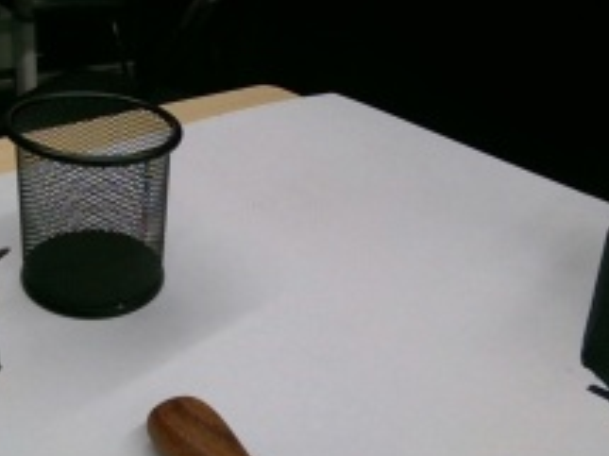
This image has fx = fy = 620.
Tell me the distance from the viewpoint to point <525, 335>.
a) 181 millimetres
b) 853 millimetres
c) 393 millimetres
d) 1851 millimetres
c
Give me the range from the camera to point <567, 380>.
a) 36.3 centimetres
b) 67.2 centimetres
a
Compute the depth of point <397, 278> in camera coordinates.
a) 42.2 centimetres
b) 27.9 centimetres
a
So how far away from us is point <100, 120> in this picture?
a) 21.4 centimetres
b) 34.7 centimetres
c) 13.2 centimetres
b
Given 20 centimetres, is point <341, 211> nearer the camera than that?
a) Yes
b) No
b
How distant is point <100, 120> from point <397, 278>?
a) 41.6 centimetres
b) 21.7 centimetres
b
